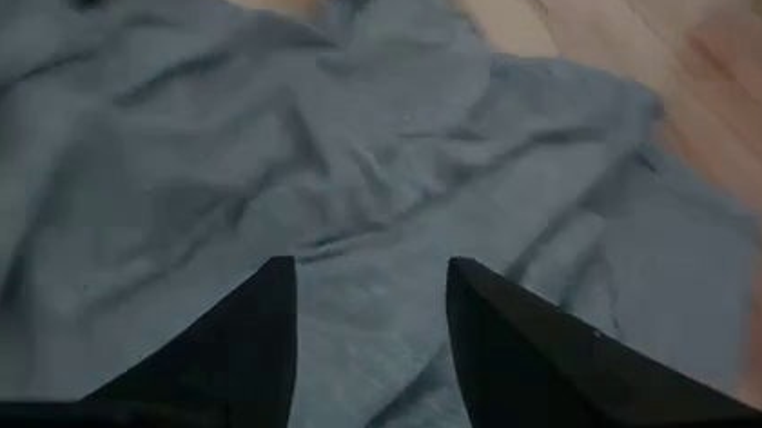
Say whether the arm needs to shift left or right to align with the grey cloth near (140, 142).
left
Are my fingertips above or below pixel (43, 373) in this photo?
above
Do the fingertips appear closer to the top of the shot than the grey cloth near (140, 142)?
no
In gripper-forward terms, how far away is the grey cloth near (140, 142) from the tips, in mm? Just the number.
190
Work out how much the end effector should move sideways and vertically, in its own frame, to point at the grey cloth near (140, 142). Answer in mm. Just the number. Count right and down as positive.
-101, 32
